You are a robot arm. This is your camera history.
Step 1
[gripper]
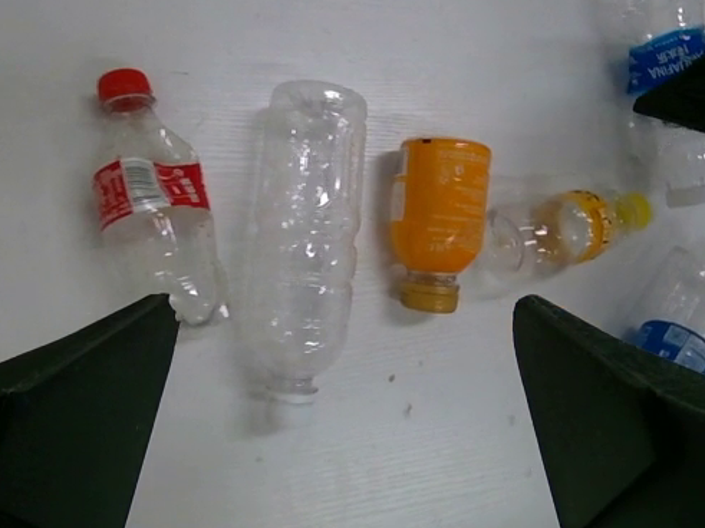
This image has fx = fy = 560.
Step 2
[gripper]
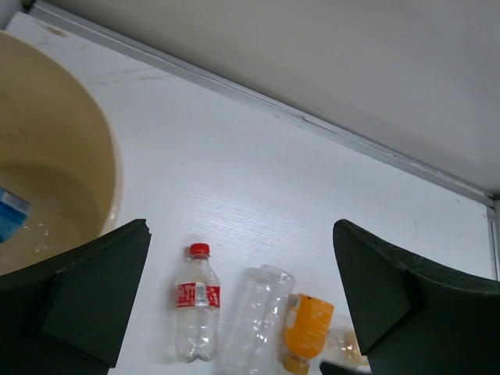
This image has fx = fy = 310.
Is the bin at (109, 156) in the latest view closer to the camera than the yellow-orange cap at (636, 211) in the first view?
yes
